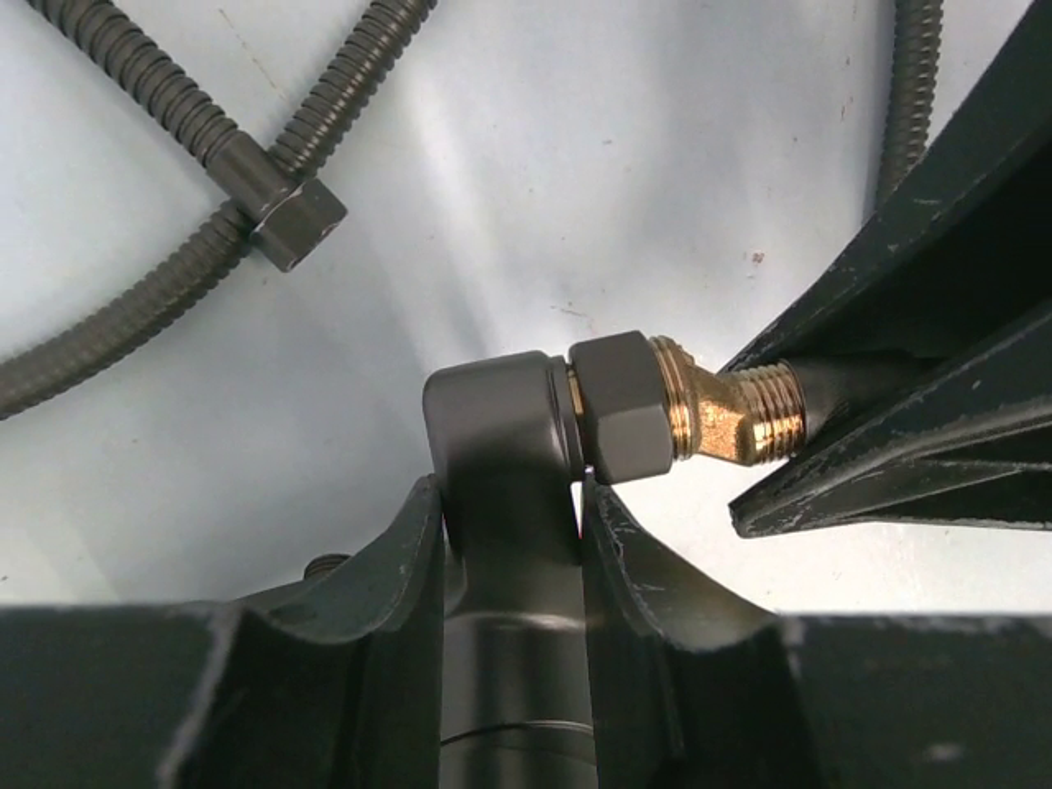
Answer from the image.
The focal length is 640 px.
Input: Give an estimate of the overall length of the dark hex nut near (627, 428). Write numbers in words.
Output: three centimetres
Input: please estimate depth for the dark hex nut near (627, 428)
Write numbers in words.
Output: twelve centimetres
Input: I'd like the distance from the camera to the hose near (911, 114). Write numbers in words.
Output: twenty-two centimetres
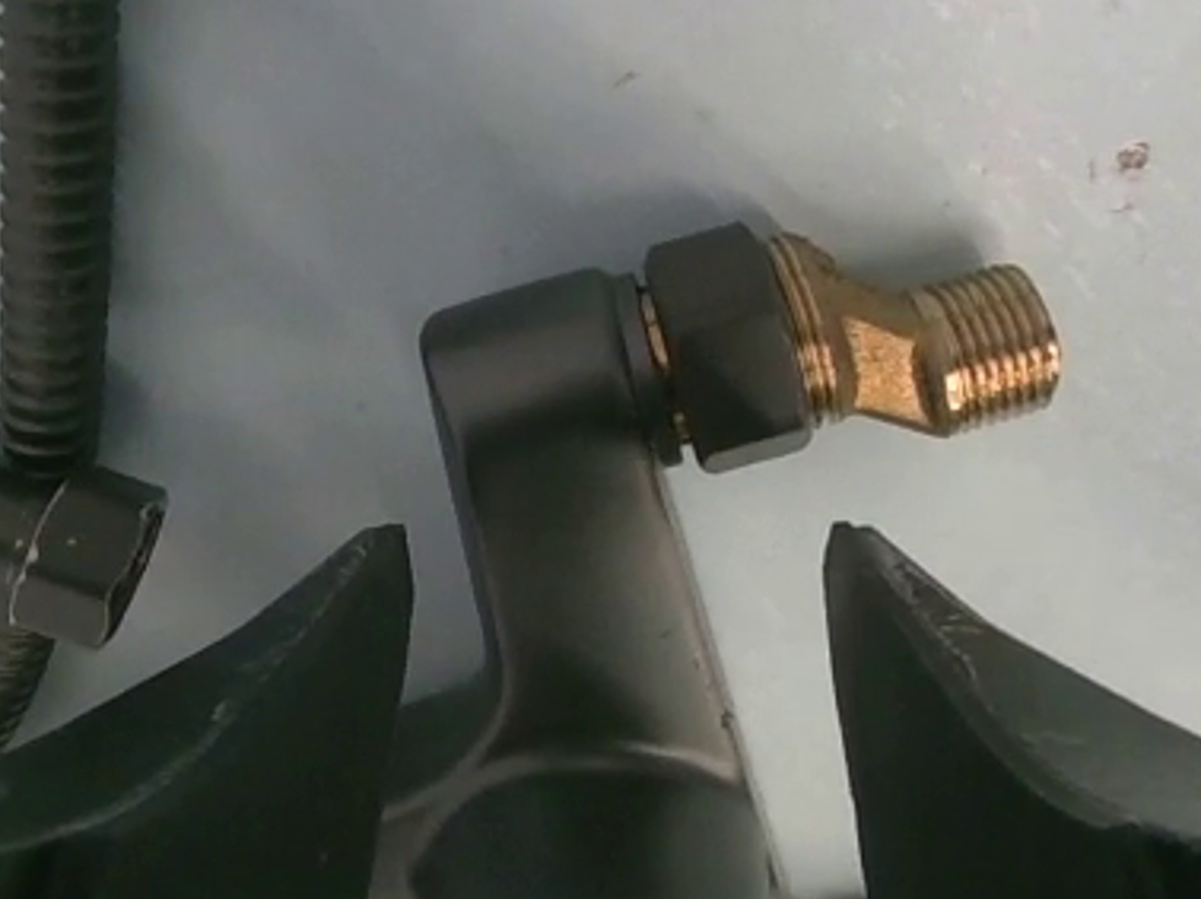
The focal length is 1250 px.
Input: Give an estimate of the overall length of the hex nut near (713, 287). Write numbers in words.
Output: three centimetres
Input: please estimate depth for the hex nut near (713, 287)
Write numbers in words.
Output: fifteen centimetres
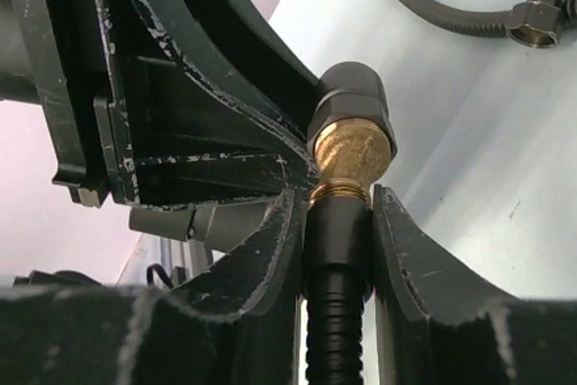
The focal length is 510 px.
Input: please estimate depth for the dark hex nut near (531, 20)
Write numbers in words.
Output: twenty-two centimetres
